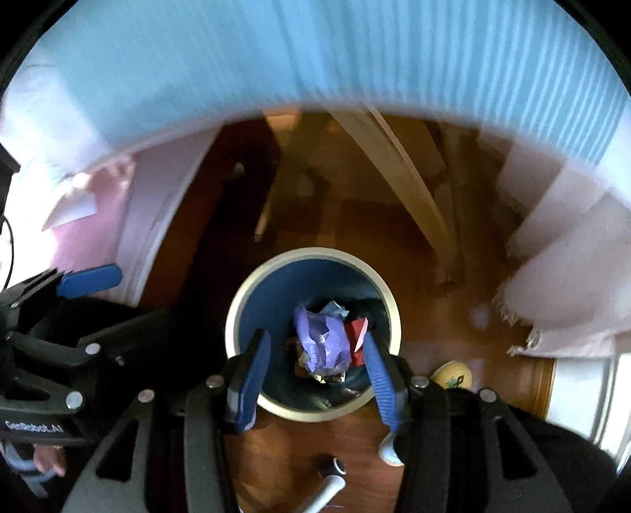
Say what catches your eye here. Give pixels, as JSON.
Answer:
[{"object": "striped blue cloth", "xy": [315, 59]}]

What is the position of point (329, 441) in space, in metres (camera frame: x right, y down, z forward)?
(0.030, 0.384, 0.448)

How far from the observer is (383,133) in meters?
0.202

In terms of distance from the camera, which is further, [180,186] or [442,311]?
[442,311]

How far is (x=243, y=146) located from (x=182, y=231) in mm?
335

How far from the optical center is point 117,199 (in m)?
0.266

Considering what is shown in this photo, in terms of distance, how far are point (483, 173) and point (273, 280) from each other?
731 mm

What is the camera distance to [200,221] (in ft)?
1.712

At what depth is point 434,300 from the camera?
518 millimetres

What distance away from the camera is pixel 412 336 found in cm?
50.1

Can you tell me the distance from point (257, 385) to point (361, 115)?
22.2 cm

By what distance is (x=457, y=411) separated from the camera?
0.064m

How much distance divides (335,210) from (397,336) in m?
0.464

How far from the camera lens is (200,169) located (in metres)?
0.472

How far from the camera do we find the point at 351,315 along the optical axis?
510 millimetres

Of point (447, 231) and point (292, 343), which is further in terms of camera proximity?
point (292, 343)

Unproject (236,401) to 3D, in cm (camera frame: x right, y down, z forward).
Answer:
(-2.7, 4.4, 7.1)

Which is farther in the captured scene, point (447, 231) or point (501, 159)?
point (501, 159)
